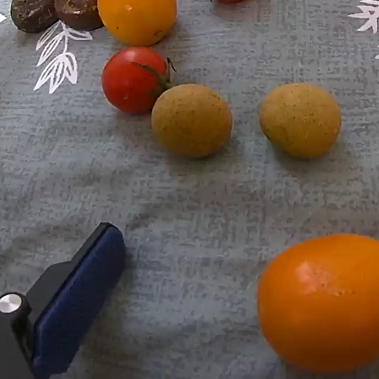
Relative to the camera, the spot at x=29, y=192 is deeper than the tabletop near x=216, y=204 by 20 mm.
By my estimate, the oval orange fruit near x=336, y=301 is 72 mm from the camera.
Along the camera's viewing axis, the spot at x=160, y=268 is 115 mm out.
